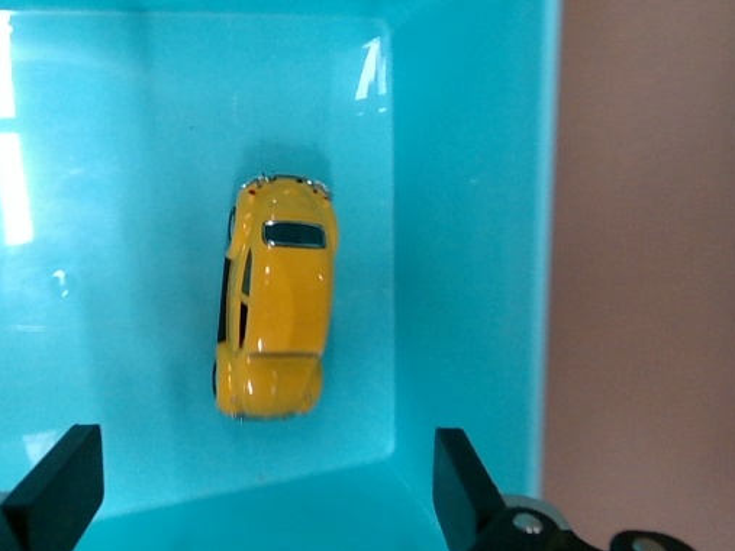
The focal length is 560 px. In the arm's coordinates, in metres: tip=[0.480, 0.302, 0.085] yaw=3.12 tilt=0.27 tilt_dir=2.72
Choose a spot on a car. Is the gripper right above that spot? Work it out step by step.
Car: at (273, 315)
Going straight down, the gripper lands at: (239, 350)
Error right in the picture ≈ 0.013 m
Error up in the picture ≈ 0.015 m
Picture right, in the arm's axes = (cos(yaw), sin(yaw)) = (cos(3.12), sin(3.12)) = (-1.000, 0.022)
Picture up, in the arm's axes = (-sin(yaw), cos(yaw)) = (-0.022, -1.000)
Move = error right × picture right + error up × picture up = 0.013 × (-1.000, 0.022) + 0.015 × (-0.022, -1.000) = (-0.013, -0.015) m
Goal = tip + move = (0.480, 0.302) + (-0.013, -0.015) = (0.467, 0.287) m
Length of the move = √((-0.013)² + (-0.015)²) = 0.01985 m
Lined up (within 0.02 m)? 0.01985 < 0.02, so yes
